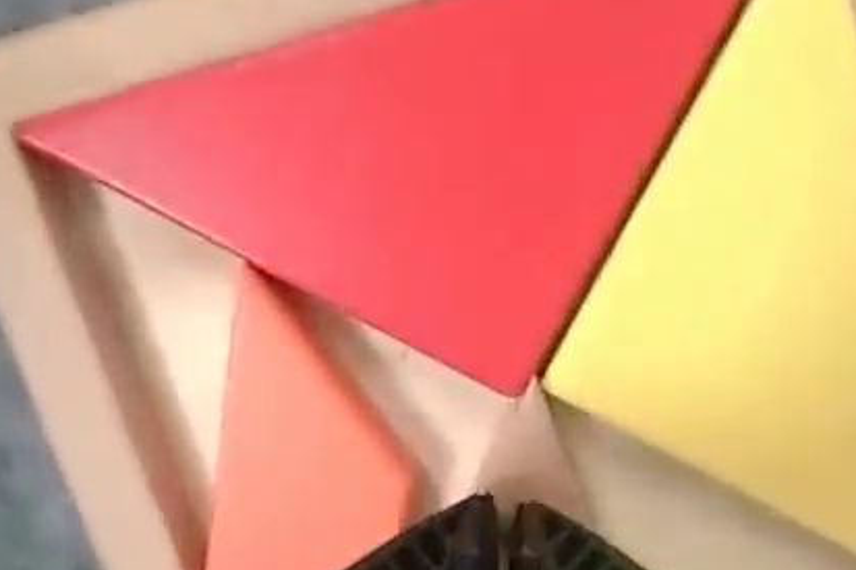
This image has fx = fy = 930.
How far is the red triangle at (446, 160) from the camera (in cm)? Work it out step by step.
Real span ≈ 5.1 cm
Endpoints: (401, 9), (516, 392)
Span in pixels = √((516 − 401)² + (392 − 9)²) = 400 px
Depth = focal length × real span ÷ span in pixels = 930 × 5.1 ÷ 400 = 11.9 cm
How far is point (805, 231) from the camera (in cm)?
12.4
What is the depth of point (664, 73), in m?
0.119
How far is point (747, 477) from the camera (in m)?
0.129
